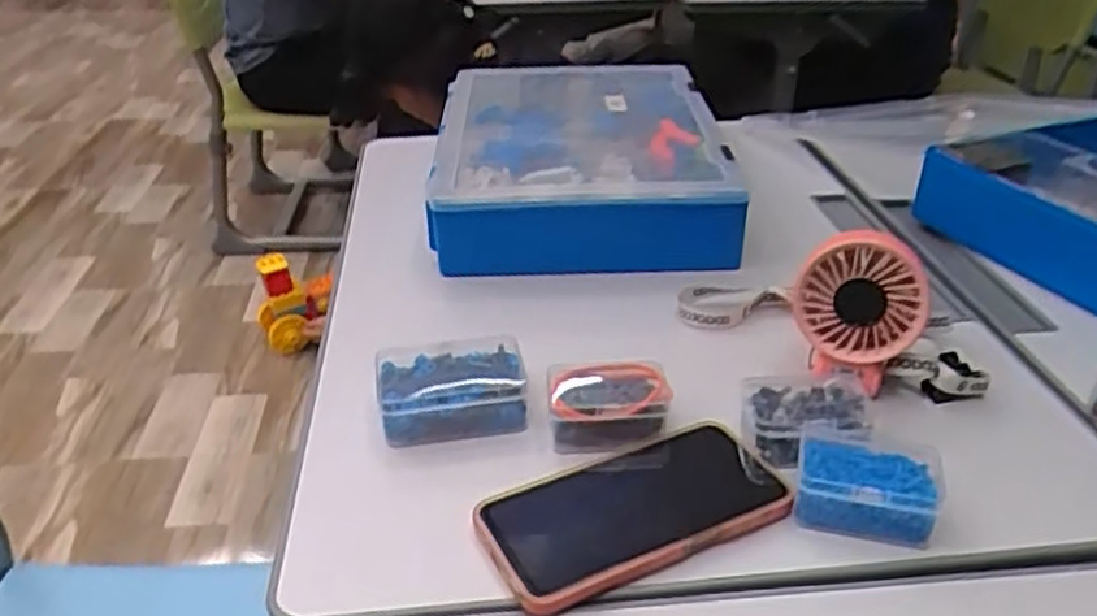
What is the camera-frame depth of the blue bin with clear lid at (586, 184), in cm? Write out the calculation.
Opposite edges: (425, 196), (747, 188)
Actual size across the line of sight ≈ 31.4 cm
Size in the image = √((747 - 425)² + (196 - 188)²) = 322 px
Focal length ≈ 880 px
Distance from the camera = focal length × actual size / size in the image = 880 × 31.4 / 322 = 85.8 cm
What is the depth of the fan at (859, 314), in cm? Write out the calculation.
Opposite edges: (872, 229), (872, 398)
Actual size across the line of sight ≈ 10.8 cm
Size in the image = 398 - 229 = 169 px
Distance from the camera = focal length × actual size / size in the image = 880 × 10.8 / 169 = 56.2 cm
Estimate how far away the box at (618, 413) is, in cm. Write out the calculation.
Opposite edges: (547, 405), (670, 404)
Actual size across the line of sight ≈ 7.6 cm
Size in the image = √((670 - 547)² + (405 - 404)²) = 123 px
Distance from the camera = focal length × actual size / size in the image = 880 × 7.6 / 123 = 54.4 cm
